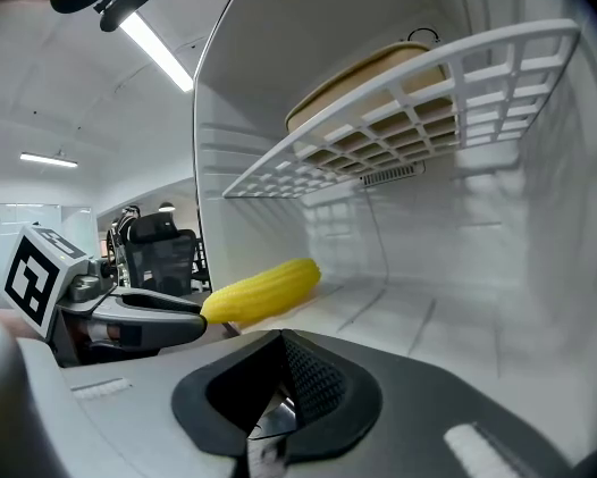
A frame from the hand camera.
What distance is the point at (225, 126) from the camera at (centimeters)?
25.7

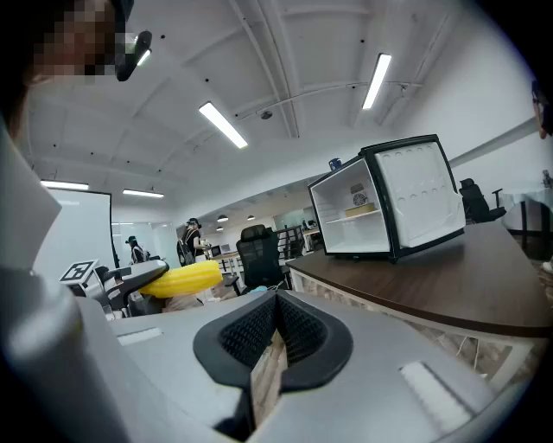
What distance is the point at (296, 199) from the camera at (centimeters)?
458.4

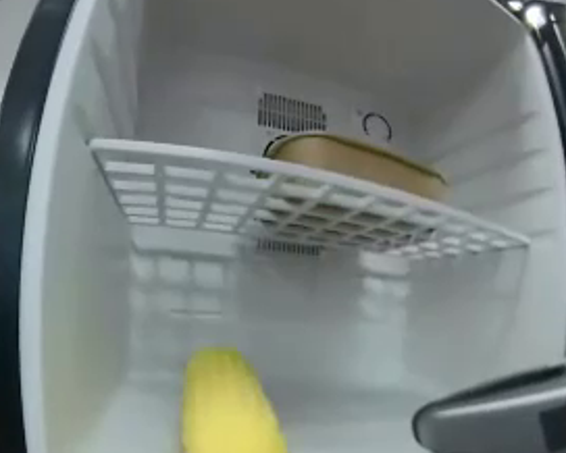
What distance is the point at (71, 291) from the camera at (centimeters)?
13.3

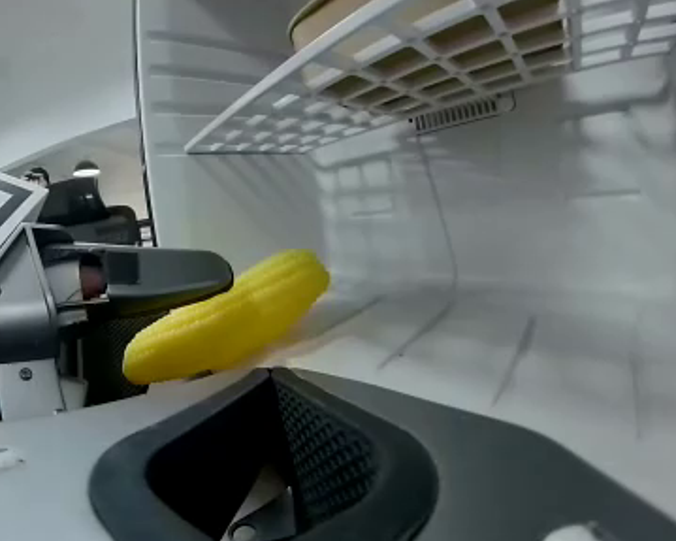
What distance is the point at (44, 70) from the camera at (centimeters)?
165.3

